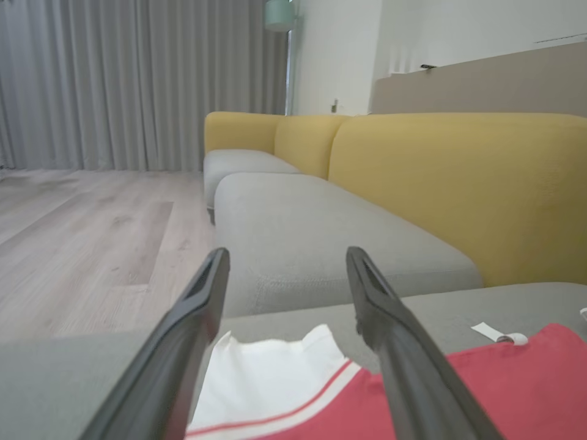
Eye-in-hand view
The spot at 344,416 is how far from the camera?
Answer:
22.5 centimeters
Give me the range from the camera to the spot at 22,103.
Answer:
276.5 centimeters
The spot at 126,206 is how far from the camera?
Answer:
197.1 centimeters
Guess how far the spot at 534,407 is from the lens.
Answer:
24.5 centimeters
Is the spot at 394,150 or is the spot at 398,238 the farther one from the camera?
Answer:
the spot at 394,150
